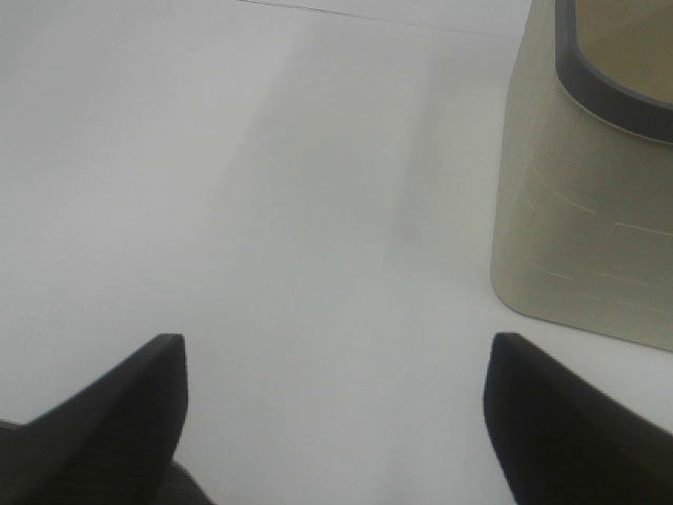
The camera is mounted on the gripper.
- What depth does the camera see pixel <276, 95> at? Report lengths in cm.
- 57.1 cm.
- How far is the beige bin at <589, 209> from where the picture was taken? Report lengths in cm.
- 31.4 cm.
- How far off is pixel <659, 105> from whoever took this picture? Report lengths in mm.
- 250 mm.
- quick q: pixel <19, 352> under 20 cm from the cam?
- Nope.
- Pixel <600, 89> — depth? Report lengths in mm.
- 262 mm.
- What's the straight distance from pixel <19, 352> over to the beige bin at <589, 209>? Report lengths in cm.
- 38.9 cm.
